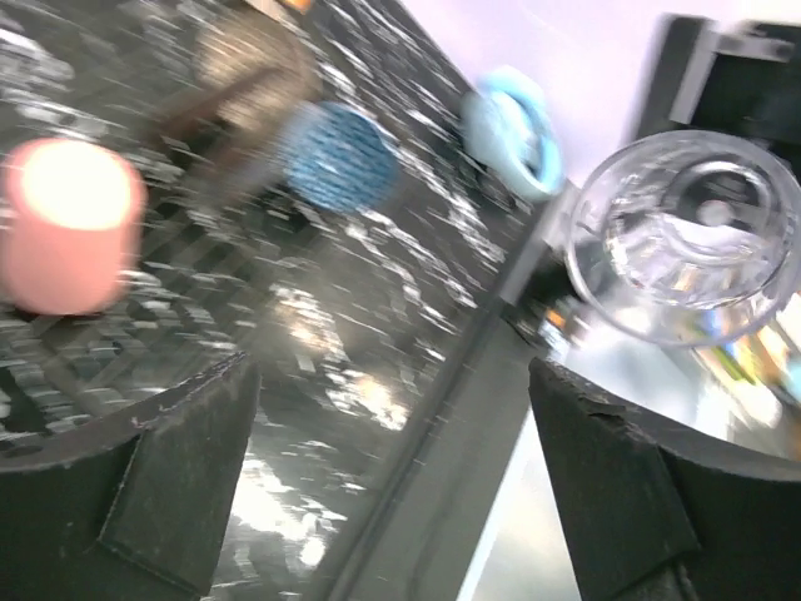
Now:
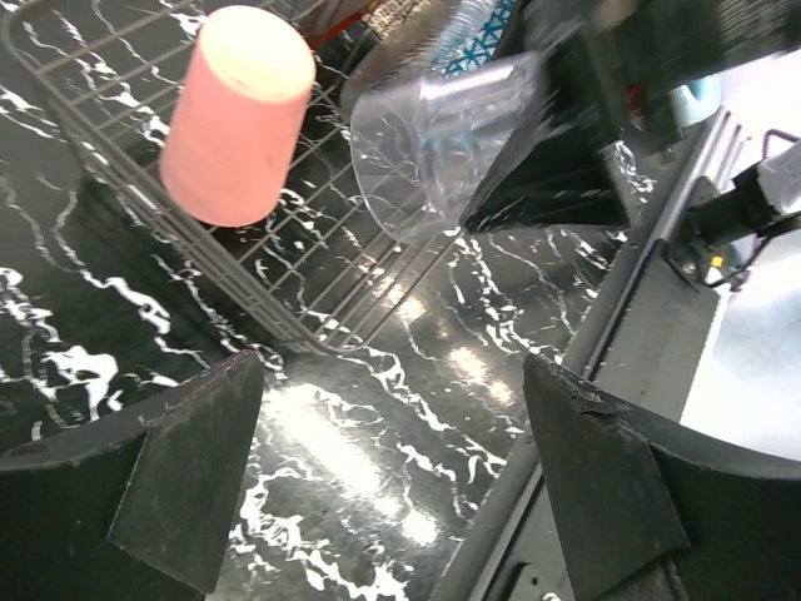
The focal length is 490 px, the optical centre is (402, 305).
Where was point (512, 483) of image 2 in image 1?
[351, 537]
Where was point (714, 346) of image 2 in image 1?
hidden
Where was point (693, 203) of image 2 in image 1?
[536, 269]
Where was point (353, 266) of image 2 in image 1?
[195, 341]
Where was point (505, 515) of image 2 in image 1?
[338, 565]
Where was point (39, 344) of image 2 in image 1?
out of view
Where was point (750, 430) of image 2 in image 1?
hidden
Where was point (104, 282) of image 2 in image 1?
out of view
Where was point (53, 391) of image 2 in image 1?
out of view
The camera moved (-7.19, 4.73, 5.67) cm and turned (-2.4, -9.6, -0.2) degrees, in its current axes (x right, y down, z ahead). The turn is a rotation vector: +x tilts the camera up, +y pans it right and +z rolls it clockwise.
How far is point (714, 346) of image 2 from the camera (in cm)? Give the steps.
In image 1: hidden, so can't triangulate
Depth by eye ≈ 60.8 cm
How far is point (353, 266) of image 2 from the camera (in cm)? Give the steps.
In image 1: (195, 341)
Lens distortion: small
With the camera's turn undone = (195, 341) rotated by (2.4, 9.6, 0.2) degrees = (286, 318)
Parallax in x = 286 - 353 = -67 px
Pixels from centre = 286 - 402 = -116 px
Depth = (focal length · move right - pixels from centre · move ahead) / parallax = (490 · (-7.19) - (-116) · 5.67) / (-67) = (-3523.1 - (-657.72)) / (-67) = -2865.38 / (-67) = 42.8 cm
